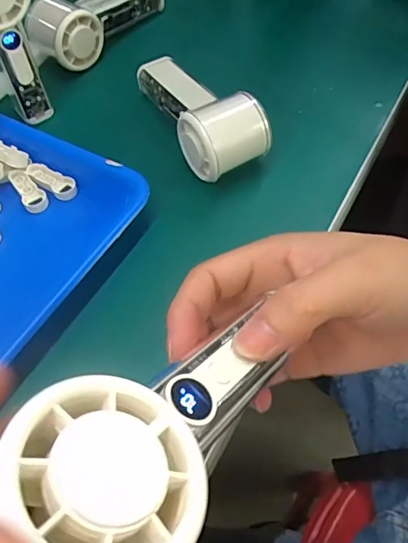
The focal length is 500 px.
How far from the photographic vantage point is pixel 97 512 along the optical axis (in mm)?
125

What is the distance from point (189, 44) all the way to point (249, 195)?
225mm

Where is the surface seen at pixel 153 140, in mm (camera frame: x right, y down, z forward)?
(-44, -116, 438)

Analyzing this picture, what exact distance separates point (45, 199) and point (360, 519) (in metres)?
0.445

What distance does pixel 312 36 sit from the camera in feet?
1.765

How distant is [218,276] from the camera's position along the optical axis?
0.740 feet

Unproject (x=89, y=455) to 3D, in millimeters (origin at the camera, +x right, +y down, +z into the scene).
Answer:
(-31, 49, 134)

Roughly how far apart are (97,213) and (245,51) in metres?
0.264

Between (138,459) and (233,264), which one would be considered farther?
(233,264)

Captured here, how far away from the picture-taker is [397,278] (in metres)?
0.204

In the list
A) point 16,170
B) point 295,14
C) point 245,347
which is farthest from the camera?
point 295,14

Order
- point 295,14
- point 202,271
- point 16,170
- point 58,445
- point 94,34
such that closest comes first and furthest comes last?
point 58,445
point 202,271
point 16,170
point 94,34
point 295,14

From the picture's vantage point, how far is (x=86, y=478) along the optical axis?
0.425 ft

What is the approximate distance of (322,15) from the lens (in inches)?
21.93

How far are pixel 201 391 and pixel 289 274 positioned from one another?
0.077 m

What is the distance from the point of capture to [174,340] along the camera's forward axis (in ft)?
0.666

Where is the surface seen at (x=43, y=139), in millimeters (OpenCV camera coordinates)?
(-137, -113, 426)

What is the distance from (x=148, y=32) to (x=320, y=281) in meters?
0.444

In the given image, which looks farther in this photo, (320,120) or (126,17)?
(126,17)

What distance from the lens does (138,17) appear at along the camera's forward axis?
0.534 metres

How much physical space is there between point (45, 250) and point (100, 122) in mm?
156

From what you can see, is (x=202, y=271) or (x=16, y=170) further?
(x=16, y=170)

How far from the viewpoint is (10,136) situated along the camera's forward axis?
17.23 inches
